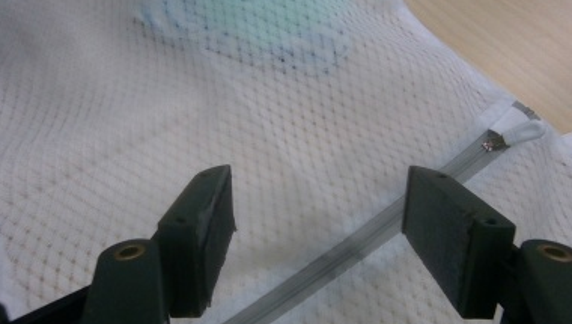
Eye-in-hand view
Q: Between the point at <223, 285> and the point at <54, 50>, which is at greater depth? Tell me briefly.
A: It would be the point at <54, 50>.
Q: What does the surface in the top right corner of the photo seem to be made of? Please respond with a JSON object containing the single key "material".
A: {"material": "wood"}
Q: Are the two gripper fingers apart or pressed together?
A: The two gripper fingers are apart.
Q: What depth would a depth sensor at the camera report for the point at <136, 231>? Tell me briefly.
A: Estimated at 16.0 cm.
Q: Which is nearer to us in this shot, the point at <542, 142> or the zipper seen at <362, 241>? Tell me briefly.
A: The zipper seen at <362, 241> is in front.
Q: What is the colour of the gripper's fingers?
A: The gripper's fingers are black.
